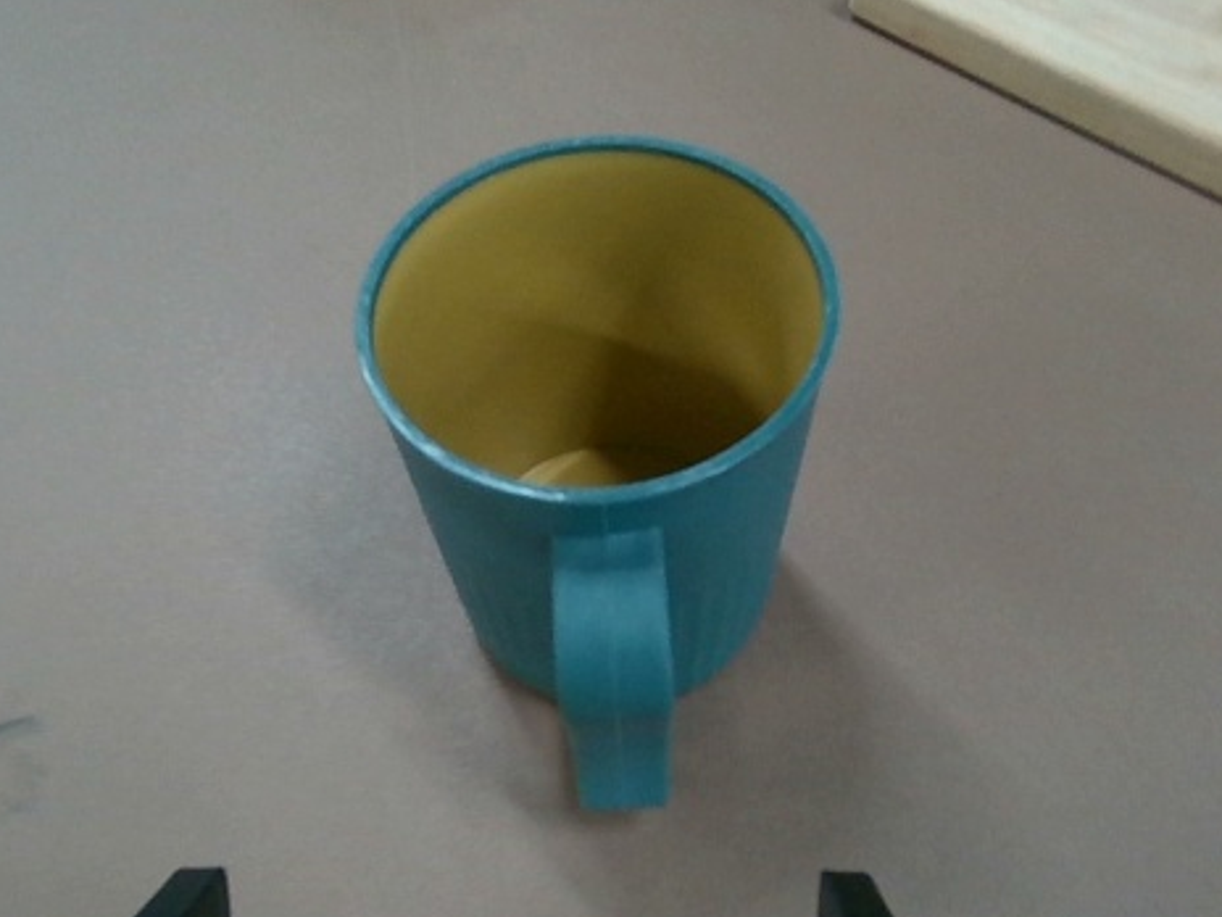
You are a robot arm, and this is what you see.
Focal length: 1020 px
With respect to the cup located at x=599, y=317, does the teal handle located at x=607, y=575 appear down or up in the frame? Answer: Down
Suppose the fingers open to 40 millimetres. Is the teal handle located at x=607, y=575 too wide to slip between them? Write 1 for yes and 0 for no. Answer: 0
